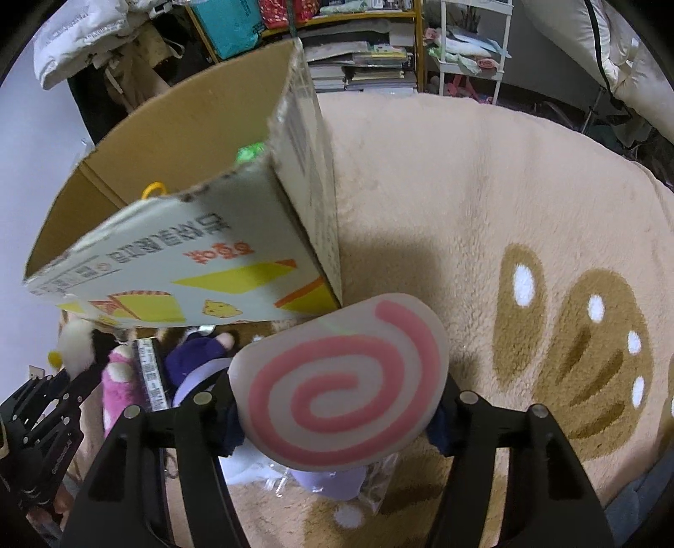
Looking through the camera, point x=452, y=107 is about 0.222m away.
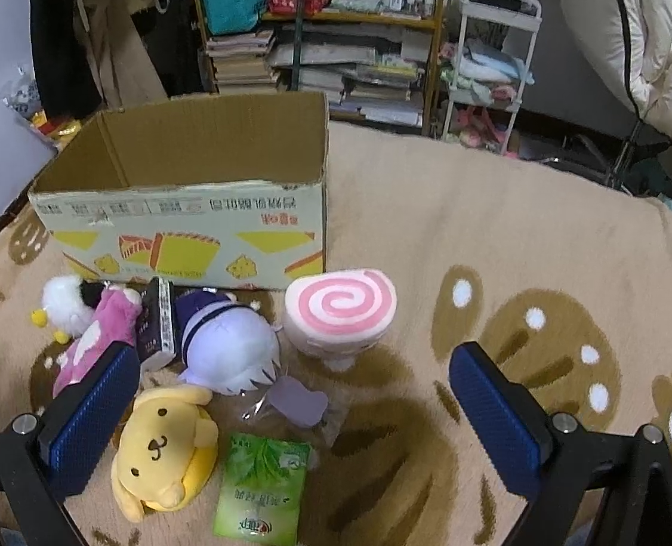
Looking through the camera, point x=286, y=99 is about 0.309m away.
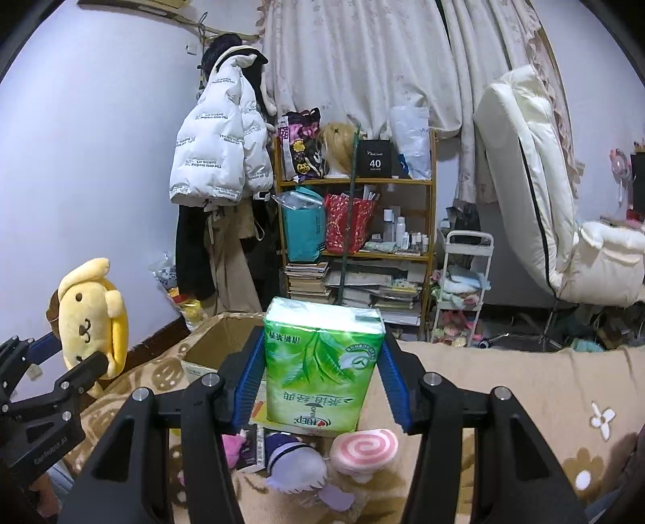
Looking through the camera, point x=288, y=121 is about 0.903m away.
